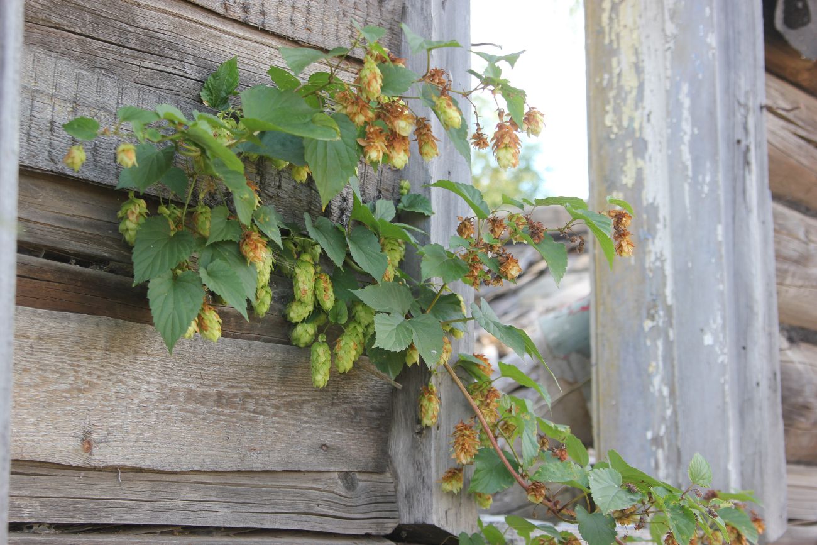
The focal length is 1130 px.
### So how long's the green hop cone at pixel x=320, y=362? Write numbers in words.
four centimetres

